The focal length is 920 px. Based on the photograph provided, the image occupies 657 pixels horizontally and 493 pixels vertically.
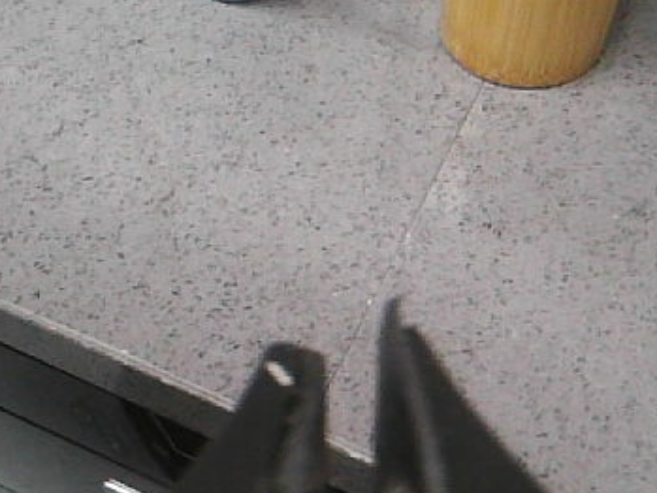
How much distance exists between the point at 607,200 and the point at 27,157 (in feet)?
0.83

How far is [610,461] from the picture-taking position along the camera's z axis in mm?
331

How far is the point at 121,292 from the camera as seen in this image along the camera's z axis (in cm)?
37.2

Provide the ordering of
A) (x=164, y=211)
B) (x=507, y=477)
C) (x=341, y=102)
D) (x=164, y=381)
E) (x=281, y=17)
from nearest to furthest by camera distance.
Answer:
(x=507, y=477), (x=164, y=381), (x=164, y=211), (x=341, y=102), (x=281, y=17)

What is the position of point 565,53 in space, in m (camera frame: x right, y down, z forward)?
(0.108, -0.088, 0.416)

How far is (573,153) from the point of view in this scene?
0.41m

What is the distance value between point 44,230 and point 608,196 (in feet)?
0.78

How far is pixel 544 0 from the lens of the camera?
1.277 ft

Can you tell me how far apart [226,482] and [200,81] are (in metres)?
0.37

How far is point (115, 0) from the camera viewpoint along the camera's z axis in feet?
1.55

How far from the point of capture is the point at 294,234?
1.271 ft

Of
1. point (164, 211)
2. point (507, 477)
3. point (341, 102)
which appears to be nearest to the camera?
point (507, 477)

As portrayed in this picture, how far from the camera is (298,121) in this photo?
0.42 metres

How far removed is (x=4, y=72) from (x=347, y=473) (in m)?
0.25

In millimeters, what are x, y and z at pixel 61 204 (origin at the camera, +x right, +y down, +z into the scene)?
(-114, -18, 398)

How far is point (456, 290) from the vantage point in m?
0.37

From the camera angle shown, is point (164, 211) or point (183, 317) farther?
point (164, 211)

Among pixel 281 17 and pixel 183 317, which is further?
pixel 281 17

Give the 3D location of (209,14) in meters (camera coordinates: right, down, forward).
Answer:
(-0.061, -0.119, 0.466)

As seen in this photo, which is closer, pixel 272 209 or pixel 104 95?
pixel 272 209

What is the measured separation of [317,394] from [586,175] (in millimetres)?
324

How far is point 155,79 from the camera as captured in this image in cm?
44.0

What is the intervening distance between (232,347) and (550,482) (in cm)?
12.3
